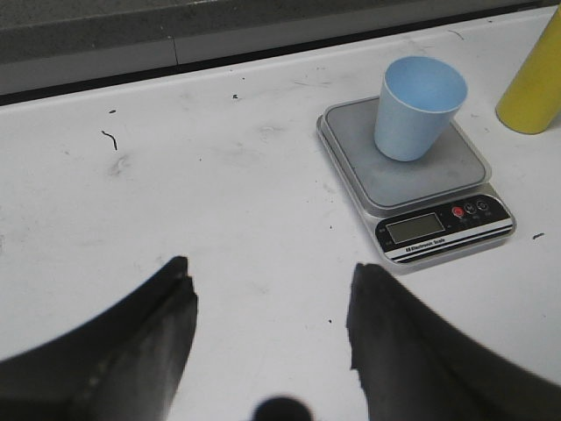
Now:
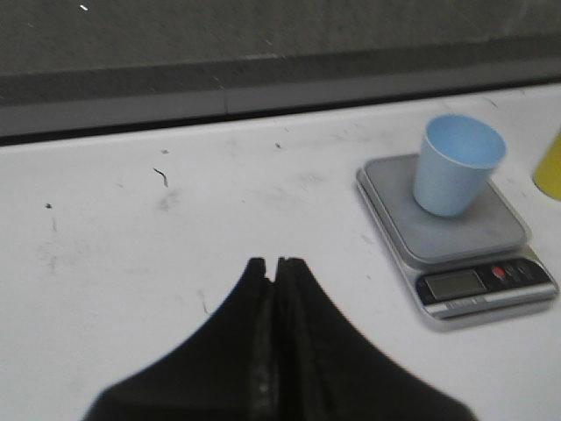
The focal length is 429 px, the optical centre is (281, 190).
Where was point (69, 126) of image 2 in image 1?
[7, 91]
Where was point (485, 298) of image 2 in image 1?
[444, 239]
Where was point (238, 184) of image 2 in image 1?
[195, 141]
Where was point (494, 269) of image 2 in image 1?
[454, 209]
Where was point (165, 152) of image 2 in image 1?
[113, 112]
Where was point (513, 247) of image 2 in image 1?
[473, 186]
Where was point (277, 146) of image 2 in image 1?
[234, 96]
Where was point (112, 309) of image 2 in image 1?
[70, 281]
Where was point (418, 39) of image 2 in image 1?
out of view
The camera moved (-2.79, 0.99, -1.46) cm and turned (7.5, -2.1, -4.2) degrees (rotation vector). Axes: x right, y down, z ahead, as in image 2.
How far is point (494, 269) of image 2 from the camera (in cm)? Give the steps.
Same point in image 1: (454, 209)
Lens distortion: small
Corrected for the turn = (454, 209) rotated by (-7.5, 2.1, 4.2) degrees = (472, 280)
Parallax in x = 472 − 494 = -22 px
Pixels from centre = 472 − 281 = 191 px
Depth = (focal length × move right − pixels from centre × move ahead) / parallax = (429 × (-2.79) − 191 × (-1.46)) / (-22) = (-1196.91 − (-278.86)) / (-22) = -918.05 / (-22) = 41.7 cm
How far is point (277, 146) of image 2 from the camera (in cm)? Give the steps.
Same point in image 1: (234, 96)
Lens distortion: small
Corrected for the turn = (234, 96) rotated by (-7.5, 2.1, 4.2) degrees = (255, 151)
Parallax in x = 255 − 277 = -22 px
Pixels from centre = 255 − 281 = -26 px
Depth = (focal length × move right − pixels from centre × move ahead) / parallax = (429 × (-2.79) − (-26) × (-1.46)) / (-22) = (-1196.91 − 37.96) / (-22) = -1234.87 / (-22) = 56.1 cm
